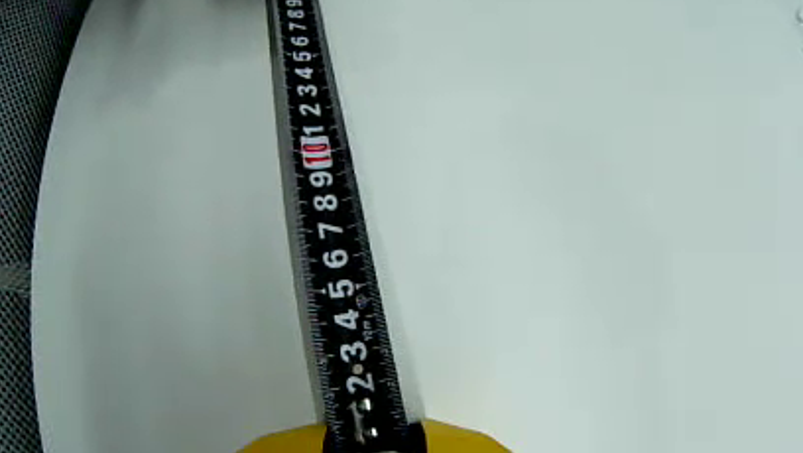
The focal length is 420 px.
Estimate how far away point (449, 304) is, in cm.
14.1
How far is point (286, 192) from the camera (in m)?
0.145
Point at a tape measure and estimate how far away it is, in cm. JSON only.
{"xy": [337, 286], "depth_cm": 11.8}
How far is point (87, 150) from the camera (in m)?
0.167
